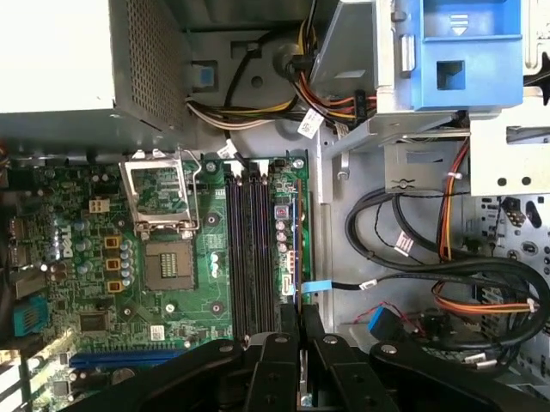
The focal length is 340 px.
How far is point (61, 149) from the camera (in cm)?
24.9
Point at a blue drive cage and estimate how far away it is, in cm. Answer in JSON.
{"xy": [465, 52], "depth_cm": 12.6}
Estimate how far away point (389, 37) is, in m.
0.130
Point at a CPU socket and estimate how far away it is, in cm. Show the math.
Position in the image: (167, 263)
Opposite edges: (145, 266), (192, 266)
Size in the image = 192 - 145 = 47 px
Actual size: about 3.9 cm
Distance from the camera = focal length * actual size / size in the image = 340 * 3.9 / 47 = 28.2 cm
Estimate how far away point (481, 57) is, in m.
0.126
